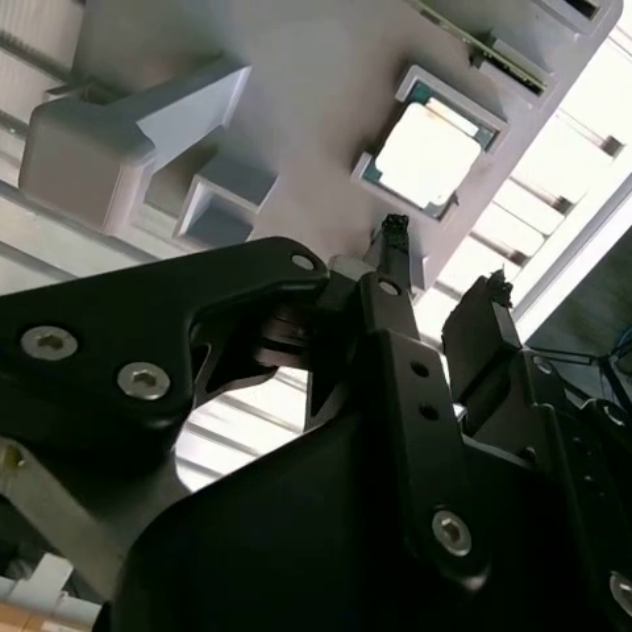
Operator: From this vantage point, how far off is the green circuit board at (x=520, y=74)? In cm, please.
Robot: 23.3 centimeters
